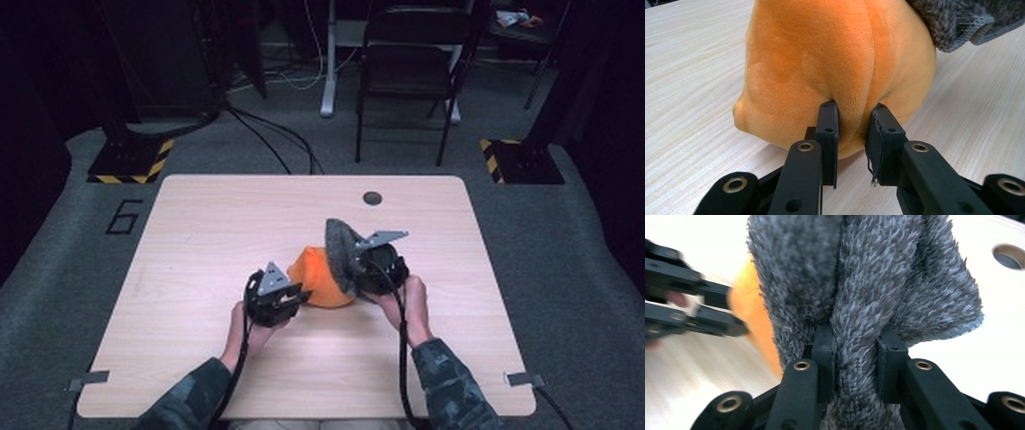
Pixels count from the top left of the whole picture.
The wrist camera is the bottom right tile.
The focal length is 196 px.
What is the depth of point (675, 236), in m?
0.298
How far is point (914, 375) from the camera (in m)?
0.064
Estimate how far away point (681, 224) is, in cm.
31.1
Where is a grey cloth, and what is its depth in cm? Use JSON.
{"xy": [860, 272], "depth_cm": 7.7}
